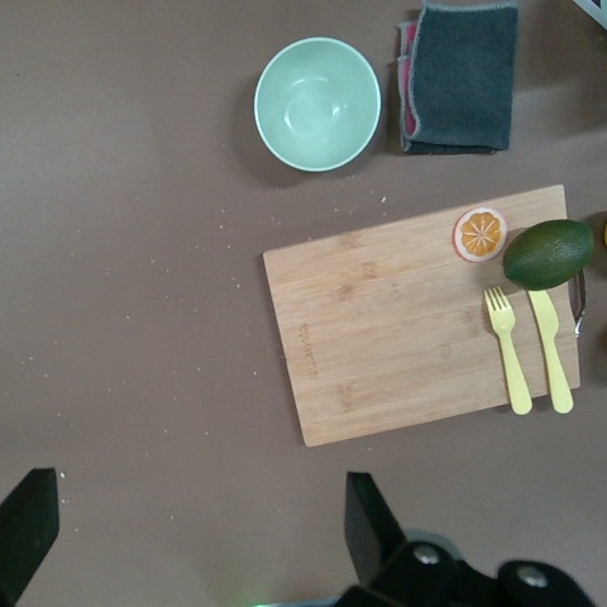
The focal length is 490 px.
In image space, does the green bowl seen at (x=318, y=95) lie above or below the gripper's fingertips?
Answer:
Above
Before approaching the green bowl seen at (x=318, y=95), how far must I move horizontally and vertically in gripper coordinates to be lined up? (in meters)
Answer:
Right 0.095 meters, up 0.233 meters
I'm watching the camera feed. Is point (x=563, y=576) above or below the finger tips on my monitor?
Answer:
Below
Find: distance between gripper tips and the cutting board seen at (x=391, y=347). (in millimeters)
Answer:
About 432 millimeters
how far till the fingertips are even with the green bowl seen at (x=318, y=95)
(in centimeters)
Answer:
About 35.9 centimeters
